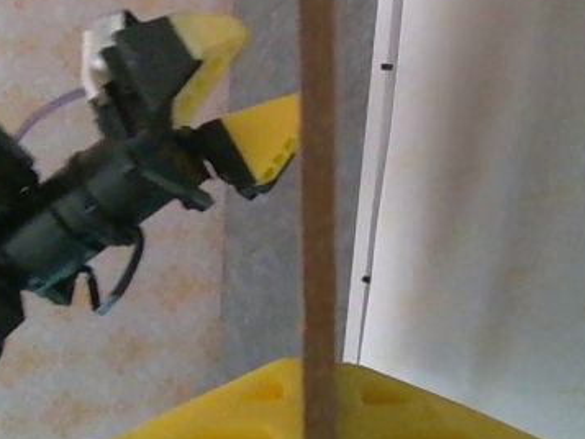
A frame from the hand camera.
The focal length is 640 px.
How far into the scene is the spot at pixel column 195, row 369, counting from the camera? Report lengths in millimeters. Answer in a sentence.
The estimated depth of the spot at pixel column 195, row 369 from the camera is 857 millimeters.

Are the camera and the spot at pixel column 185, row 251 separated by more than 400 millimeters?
yep

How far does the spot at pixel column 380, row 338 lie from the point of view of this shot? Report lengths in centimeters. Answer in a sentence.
The spot at pixel column 380, row 338 has a depth from the camera of 46 centimeters.

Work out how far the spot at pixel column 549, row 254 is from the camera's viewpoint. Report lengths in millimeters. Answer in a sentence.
The distance between the lens and the spot at pixel column 549, row 254 is 313 millimeters.

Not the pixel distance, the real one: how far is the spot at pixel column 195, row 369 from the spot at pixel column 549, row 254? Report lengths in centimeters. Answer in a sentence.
A straight line from the spot at pixel column 195, row 369 to the spot at pixel column 549, row 254 would be 62 centimeters long.

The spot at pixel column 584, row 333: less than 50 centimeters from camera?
yep

